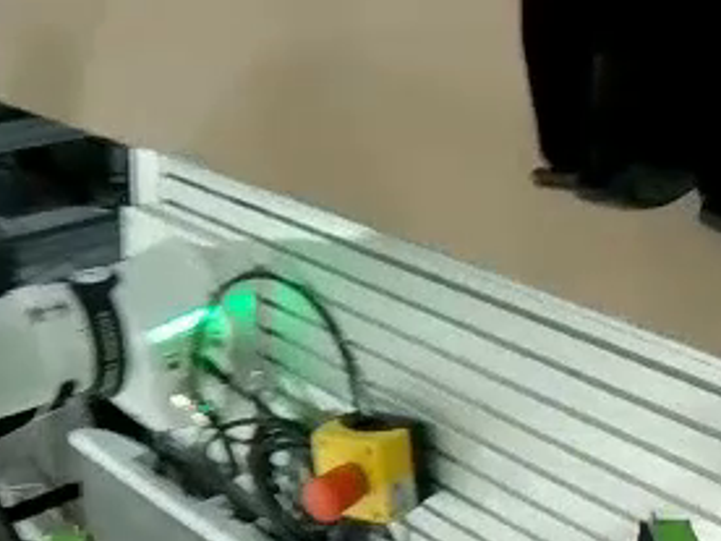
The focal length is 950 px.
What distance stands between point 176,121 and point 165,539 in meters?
0.546

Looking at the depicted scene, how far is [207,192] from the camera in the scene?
3.063 feet

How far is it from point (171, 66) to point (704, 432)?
457 millimetres

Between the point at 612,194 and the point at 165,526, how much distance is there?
822mm

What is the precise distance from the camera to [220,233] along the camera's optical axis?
92.8 cm

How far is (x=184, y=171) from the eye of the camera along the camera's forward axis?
0.957 metres

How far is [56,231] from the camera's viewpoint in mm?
2152

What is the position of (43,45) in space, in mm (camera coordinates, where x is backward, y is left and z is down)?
(-837, 296, -211)

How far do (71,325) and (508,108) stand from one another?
527mm

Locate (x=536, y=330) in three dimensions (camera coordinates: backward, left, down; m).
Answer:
(-0.664, -0.125, 0.042)

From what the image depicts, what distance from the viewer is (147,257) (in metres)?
0.939

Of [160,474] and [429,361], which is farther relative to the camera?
[160,474]

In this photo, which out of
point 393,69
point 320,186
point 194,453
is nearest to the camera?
point 393,69

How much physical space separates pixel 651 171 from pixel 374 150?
254 mm

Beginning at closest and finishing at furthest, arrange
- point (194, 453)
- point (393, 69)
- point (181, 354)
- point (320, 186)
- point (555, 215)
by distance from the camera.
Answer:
point (555, 215), point (393, 69), point (320, 186), point (181, 354), point (194, 453)

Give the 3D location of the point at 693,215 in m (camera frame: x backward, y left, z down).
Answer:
(-0.406, -0.149, -0.025)

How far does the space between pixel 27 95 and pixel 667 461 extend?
67.2 centimetres

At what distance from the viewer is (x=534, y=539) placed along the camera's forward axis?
711mm

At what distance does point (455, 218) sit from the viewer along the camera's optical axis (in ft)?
1.685

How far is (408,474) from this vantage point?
766 millimetres

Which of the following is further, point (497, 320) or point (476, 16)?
point (497, 320)

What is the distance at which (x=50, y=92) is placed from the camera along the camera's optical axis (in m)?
0.847

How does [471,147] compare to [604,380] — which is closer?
[471,147]
